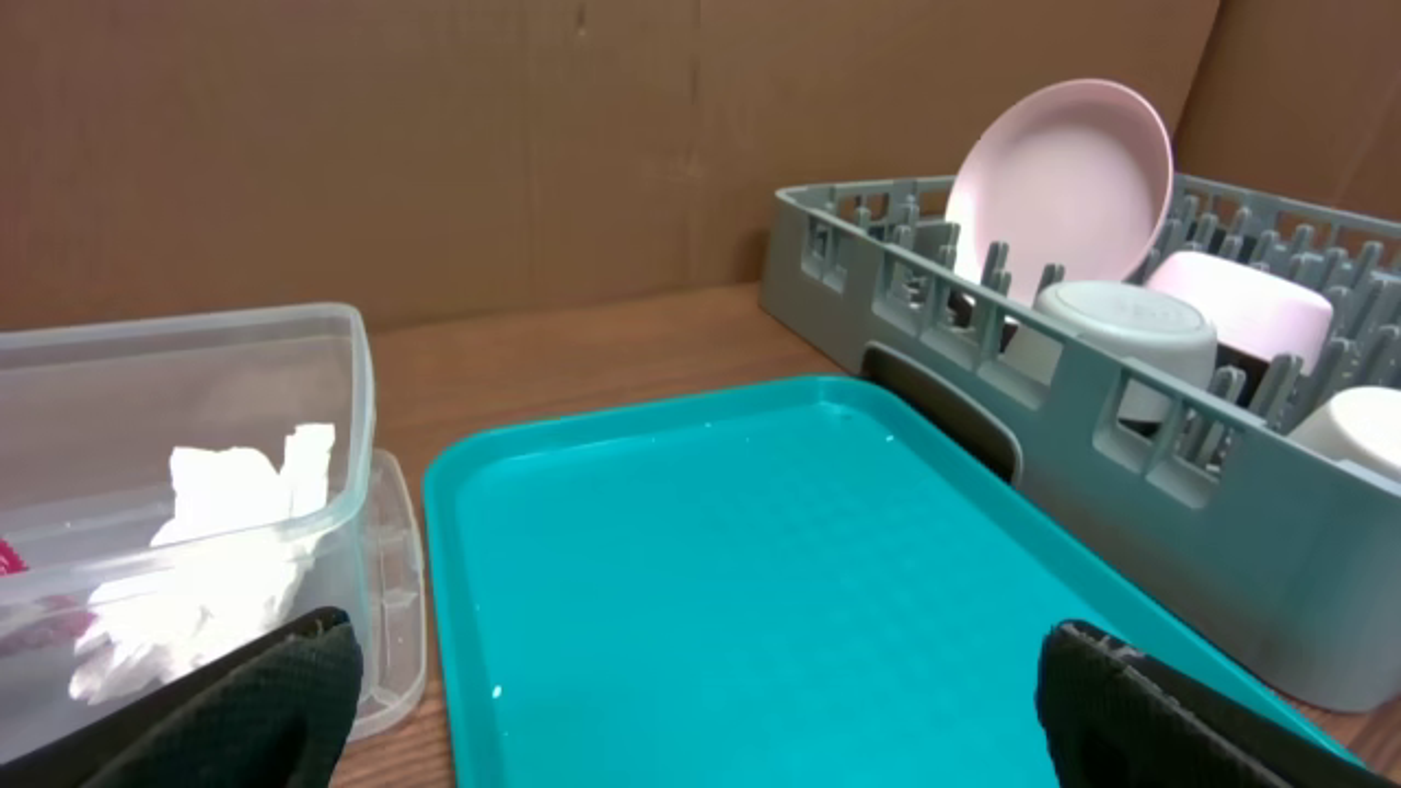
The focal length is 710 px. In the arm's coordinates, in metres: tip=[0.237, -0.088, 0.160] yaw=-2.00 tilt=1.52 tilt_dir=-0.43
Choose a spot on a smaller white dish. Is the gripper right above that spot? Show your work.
Smaller white dish: at (1135, 320)
Where the gripper would land: below the picture
Gap right in the picture ≈ 0.255 m
Gap up in the picture ≈ 0.316 m
Picture right, in the arm's axes = (cos(yaw), sin(yaw)) = (cos(-2.00), sin(-2.00)) = (-0.416, -0.909)
Picture up, in the arm's axes = (-sin(yaw), cos(yaw)) = (0.909, -0.416)
Move = gap right × picture right + gap up × picture up = 0.255 × (-0.416, -0.909) + 0.316 × (0.909, -0.416) = (0.181, -0.363) m
New position = tip + move = (0.237, -0.088) + (0.181, -0.363) = (0.418, -0.451) m
Length of the move = √(0.181² + (-0.363)²) = 0.406 m
Lined up (within 0.02 m)? 0.406 ≥ 0.02, so no
